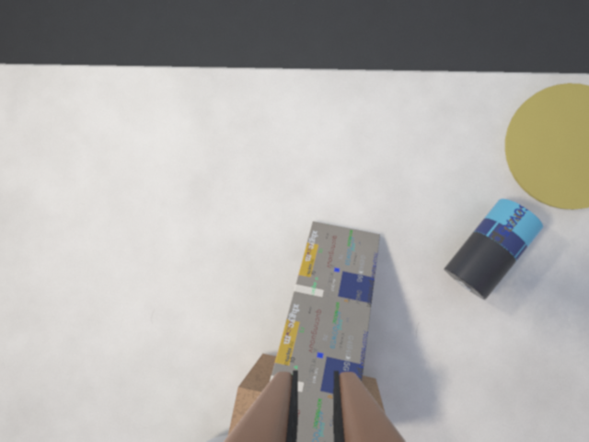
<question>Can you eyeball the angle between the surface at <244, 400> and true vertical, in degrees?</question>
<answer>90 deg</answer>
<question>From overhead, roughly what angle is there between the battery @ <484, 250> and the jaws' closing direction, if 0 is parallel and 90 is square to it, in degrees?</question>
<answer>51 deg</answer>
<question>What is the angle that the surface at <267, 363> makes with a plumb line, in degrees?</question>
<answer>0 deg</answer>
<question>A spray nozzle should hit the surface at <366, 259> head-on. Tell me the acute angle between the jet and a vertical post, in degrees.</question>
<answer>37 deg</answer>
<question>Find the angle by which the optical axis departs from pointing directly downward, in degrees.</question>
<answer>7 deg</answer>
